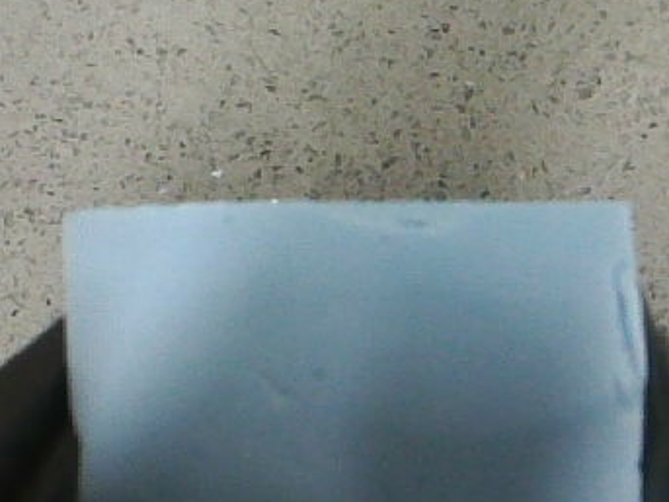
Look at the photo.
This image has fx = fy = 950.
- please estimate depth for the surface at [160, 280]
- The depth is 9.6cm.
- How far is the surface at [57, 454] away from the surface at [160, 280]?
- Straight line: 1.9cm.
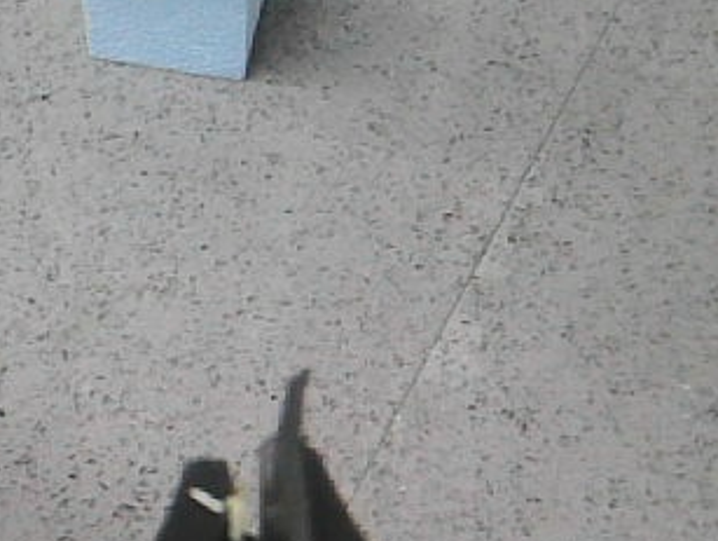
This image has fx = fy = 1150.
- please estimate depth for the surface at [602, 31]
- The depth is 46.1cm.
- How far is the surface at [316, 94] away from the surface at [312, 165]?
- Straight line: 3.4cm.
